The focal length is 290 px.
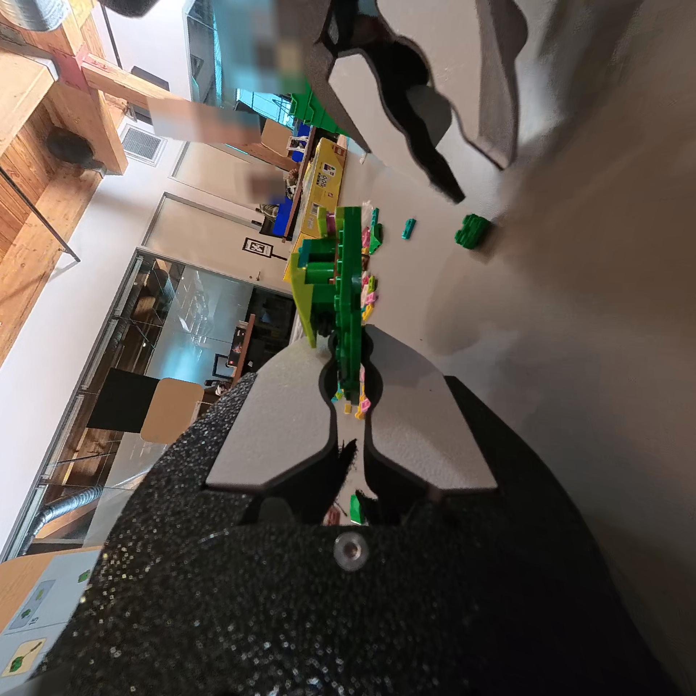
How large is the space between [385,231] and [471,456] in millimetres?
270

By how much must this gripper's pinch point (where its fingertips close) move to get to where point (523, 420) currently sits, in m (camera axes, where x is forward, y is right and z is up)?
(-0.036, 0.064, -0.036)

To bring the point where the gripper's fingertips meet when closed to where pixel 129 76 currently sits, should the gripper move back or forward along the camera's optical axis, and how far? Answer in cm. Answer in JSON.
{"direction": "forward", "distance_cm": 276.2}

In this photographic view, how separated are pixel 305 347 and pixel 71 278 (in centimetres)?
467.1

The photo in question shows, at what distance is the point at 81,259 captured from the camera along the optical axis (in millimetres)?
3490

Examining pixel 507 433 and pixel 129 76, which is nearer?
pixel 507 433

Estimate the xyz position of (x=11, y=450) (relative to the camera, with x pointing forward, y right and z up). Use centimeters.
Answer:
(285.8, -329.1, -99.9)

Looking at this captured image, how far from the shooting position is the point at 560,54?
5.31 inches

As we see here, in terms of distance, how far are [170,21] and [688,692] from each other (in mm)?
5562

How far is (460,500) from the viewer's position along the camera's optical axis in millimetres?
61

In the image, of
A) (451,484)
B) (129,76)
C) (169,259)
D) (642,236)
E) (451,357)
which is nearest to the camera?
(451,484)

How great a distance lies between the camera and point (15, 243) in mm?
3203

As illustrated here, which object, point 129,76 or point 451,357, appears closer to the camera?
point 451,357

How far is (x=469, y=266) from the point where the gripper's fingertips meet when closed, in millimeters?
75

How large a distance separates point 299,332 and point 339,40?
501 millimetres

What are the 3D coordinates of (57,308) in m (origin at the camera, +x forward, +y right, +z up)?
(3.277, -3.265, 0.441)

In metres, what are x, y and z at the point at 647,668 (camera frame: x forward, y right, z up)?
(0.041, 0.042, -0.045)

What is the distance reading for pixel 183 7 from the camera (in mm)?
3336

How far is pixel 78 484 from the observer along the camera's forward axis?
374.9 centimetres

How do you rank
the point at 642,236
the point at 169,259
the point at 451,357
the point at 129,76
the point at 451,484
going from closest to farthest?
the point at 451,484 < the point at 642,236 < the point at 451,357 < the point at 129,76 < the point at 169,259

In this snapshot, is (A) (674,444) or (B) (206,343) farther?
(B) (206,343)

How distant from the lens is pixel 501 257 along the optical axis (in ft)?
0.452

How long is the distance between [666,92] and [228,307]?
4.395m

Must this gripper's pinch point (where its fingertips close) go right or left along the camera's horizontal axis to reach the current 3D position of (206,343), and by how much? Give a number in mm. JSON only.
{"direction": "left", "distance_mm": 1870}

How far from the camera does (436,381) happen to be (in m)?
0.092

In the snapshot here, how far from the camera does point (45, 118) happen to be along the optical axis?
3184 mm

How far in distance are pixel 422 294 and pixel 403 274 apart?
0.139ft
